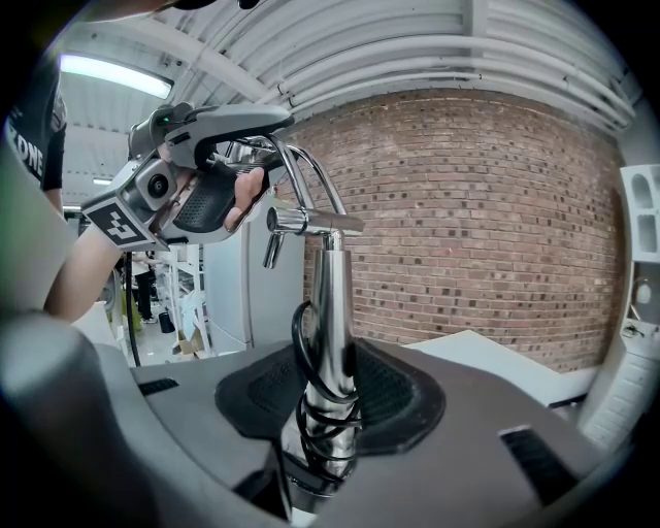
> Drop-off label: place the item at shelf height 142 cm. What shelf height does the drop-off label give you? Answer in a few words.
142 cm
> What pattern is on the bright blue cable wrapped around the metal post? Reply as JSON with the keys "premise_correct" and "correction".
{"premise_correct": false, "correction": "The cable wrapped around the metal post is black, not bright blue."}
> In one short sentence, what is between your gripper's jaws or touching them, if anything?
A shiny metal stand with a black cable wound around it is in front of your gripper, but it isn't clear whether you are touching it.
> How much farther than the upright chrome stem at pixel (328, 300) is the point at (404, 173) from the camera, in cm? A rough figure will do.
The point at (404, 173) is farther from the camera than the upright chrome stem at pixel (328, 300) by 79 cm.
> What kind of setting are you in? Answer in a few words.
An indoor room with a brick wall
> How far are the point at (454, 330) and the upright chrome stem at pixel (328, 300) from each other, in cm? A rough figure will do.
The point at (454, 330) and the upright chrome stem at pixel (328, 300) are 111 cm apart.
